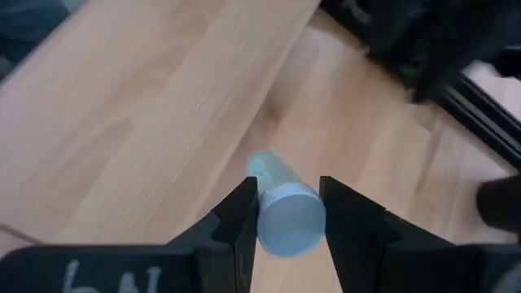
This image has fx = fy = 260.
Tell me how far into the scene the white cap sits, measured from the camera. [cm]
=> ~9.0 centimeters
How wide is the white cap, so I know how far to open the claw (cm)?
=> ~2.4 centimeters
